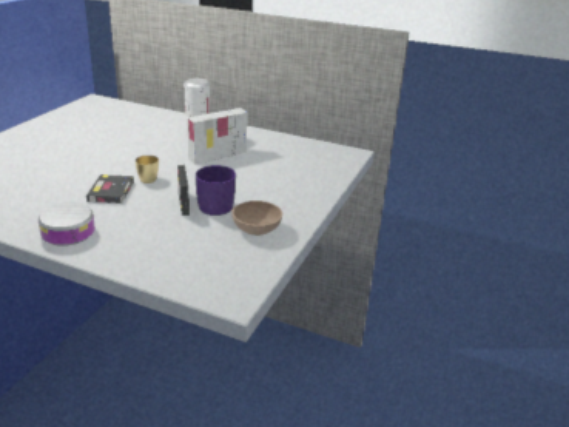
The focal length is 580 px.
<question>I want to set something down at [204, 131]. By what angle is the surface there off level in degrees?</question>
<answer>90°.</answer>
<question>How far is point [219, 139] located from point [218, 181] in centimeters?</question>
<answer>17 centimeters.</answer>
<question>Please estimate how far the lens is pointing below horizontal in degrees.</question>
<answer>30°.</answer>
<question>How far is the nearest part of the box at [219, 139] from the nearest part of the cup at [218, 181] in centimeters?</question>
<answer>14 centimeters.</answer>
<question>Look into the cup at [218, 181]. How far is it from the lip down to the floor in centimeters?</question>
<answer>6 centimeters.</answer>
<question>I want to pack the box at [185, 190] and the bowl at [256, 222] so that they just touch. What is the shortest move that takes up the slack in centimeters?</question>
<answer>8 centimeters.</answer>
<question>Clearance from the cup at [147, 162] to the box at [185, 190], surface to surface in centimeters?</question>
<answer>6 centimeters.</answer>
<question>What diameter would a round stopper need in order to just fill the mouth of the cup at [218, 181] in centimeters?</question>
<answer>7 centimeters.</answer>
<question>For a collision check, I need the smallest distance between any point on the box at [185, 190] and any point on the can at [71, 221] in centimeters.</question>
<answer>14 centimeters.</answer>
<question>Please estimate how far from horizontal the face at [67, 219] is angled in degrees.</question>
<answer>2°.</answer>
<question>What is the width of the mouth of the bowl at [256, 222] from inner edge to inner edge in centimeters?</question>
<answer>8 centimeters.</answer>
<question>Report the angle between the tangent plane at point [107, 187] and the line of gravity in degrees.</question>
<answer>90°.</answer>
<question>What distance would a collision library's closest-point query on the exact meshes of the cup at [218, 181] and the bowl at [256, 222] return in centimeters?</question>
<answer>2 centimeters.</answer>
